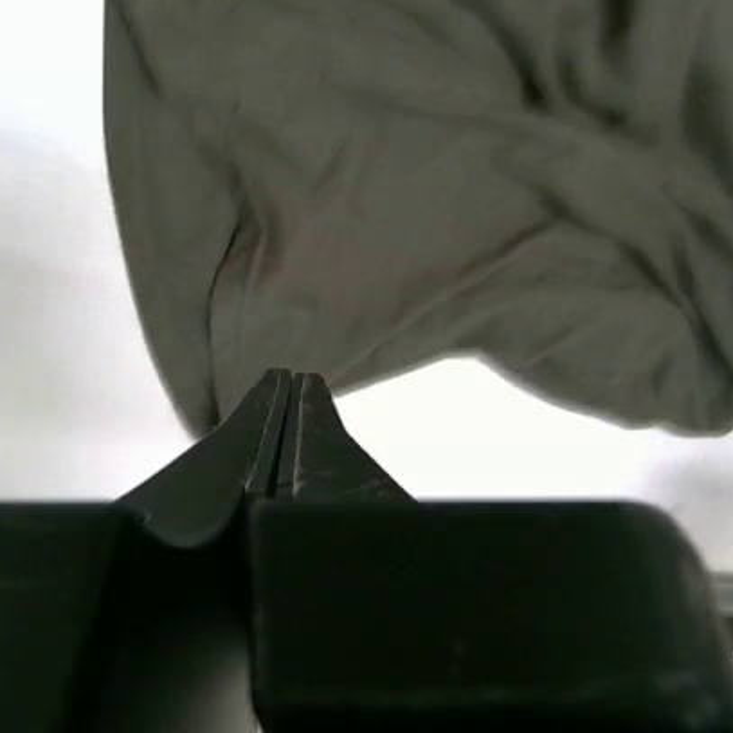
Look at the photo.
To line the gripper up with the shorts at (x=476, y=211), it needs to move 0.087 m to the right.
